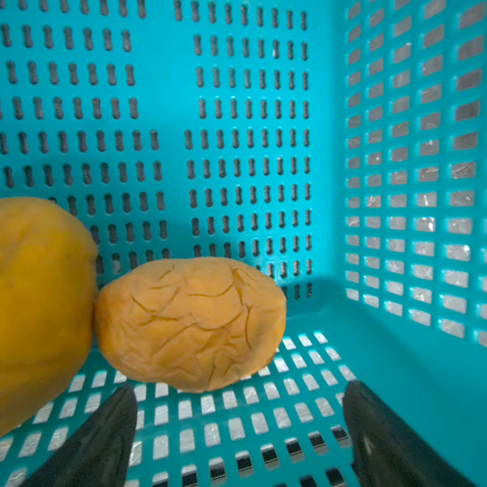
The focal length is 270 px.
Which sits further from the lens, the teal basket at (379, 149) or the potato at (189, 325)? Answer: the teal basket
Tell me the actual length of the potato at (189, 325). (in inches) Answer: 3.3 in
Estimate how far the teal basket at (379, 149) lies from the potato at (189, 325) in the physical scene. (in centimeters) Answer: 12.6 cm
